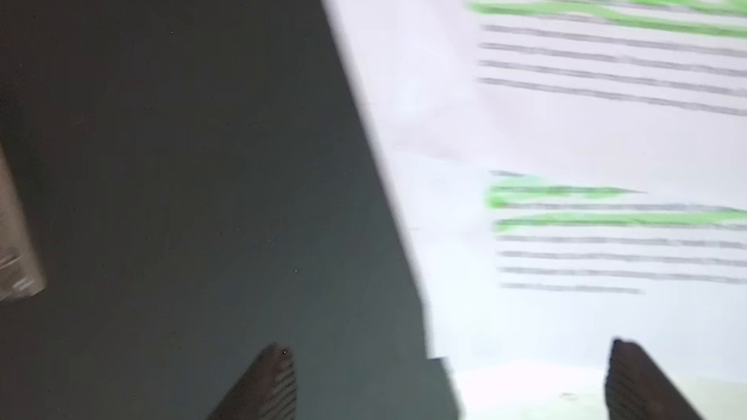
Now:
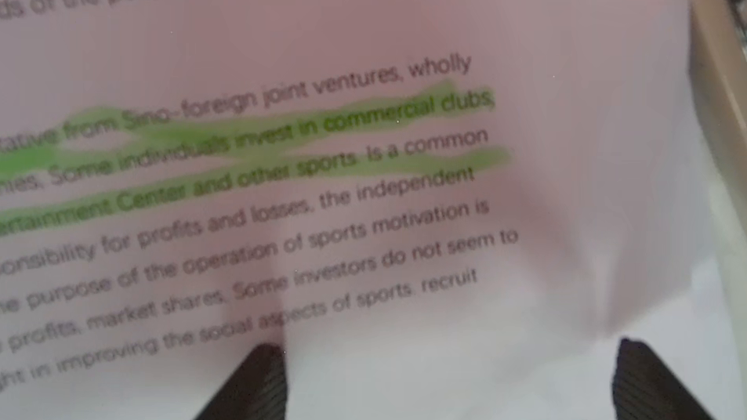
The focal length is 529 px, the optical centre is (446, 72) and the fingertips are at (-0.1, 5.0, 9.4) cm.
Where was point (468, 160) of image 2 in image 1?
out of view
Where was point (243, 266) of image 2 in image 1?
out of view
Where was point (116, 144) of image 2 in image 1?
[714, 2]
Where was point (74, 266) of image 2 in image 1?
[673, 53]
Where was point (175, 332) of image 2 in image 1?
[705, 103]
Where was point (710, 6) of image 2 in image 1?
out of view
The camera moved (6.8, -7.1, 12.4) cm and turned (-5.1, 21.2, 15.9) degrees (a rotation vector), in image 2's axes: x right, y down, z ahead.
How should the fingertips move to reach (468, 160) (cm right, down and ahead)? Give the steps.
Match in image 1: out of view, so can't triangulate
Depth ≈ 10.3 cm
Right of the camera = (x − centre x) × depth / focal length = (468 − 446) × 10.3 / 529 = 0.4 cm
Down from the camera = (y − centre y) × depth / focal length = (160 − 72) × 10.3 / 529 = 1.7 cm
From the fingertips = (right, down, depth) − fingertips = (0.4, 1.7, 10.3) − (-0.1, 5.0, 9.4) = (0.5, -3.3, 0.9) cm
If I closed now, would that point be between the fingertips? no
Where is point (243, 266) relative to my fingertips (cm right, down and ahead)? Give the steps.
Match in image 1: out of view, so can't triangulate
Depth ≈ 10.0 cm
Right of the camera ≈ -3.8 cm
Down from the camera ≈ 3.4 cm
From the fingertips = (right, down, depth) − fingertips = (-3.8, 3.4, 10.0) − (-0.1, 5.0, 9.4) = (-3.7, -1.6, 0.6) cm
If I closed now, would that point be between the fingertips? maybe
